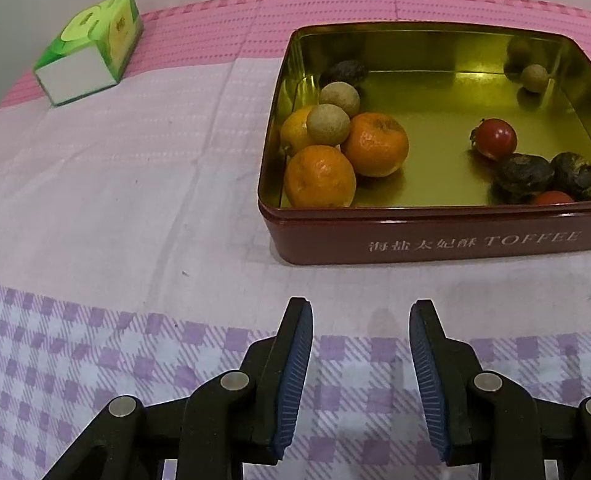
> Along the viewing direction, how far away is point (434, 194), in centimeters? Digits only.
22.3
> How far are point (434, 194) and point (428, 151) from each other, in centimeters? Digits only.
3.8
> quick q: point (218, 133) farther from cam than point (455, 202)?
yes
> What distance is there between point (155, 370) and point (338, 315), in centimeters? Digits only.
10.8
